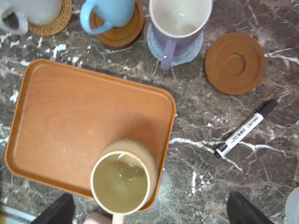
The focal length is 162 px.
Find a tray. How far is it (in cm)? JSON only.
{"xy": [70, 115], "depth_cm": 32.4}
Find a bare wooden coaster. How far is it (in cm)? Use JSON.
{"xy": [235, 63], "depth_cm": 30.4}
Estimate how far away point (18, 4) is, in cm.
25.3
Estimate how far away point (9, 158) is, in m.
0.32
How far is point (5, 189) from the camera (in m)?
0.33
